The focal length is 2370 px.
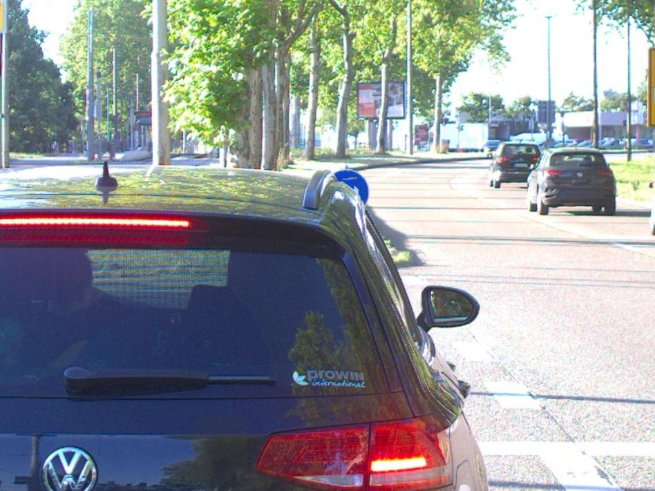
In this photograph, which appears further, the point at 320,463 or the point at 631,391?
the point at 631,391

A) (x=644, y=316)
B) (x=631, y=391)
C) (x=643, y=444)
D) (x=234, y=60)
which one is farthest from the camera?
(x=234, y=60)

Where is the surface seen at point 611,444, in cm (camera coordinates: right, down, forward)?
(145, 101, 1215)

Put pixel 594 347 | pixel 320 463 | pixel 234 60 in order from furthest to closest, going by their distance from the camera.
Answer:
pixel 234 60 > pixel 594 347 > pixel 320 463

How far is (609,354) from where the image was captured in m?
17.5

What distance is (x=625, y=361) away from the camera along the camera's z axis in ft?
55.0

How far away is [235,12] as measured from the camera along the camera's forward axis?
41.2m

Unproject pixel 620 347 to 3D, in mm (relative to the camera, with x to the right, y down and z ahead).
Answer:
(2223, 769, 18040)

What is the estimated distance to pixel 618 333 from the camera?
1943 centimetres

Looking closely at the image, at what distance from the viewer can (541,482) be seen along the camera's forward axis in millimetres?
10800

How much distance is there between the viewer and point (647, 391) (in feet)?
48.4

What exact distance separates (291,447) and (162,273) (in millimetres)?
520

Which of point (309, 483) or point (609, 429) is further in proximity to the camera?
point (609, 429)

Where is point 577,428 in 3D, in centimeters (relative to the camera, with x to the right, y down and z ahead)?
(135, 98, 1279)

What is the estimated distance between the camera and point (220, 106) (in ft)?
133

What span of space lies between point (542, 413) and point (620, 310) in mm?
8881

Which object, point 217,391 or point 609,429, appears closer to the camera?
point 217,391

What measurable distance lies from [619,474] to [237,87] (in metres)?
29.9

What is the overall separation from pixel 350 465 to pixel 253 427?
0.30 m

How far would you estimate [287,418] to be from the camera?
4.78 m

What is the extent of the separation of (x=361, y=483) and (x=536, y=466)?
654 centimetres

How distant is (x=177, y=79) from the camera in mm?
42730

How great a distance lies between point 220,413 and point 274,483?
0.18 meters
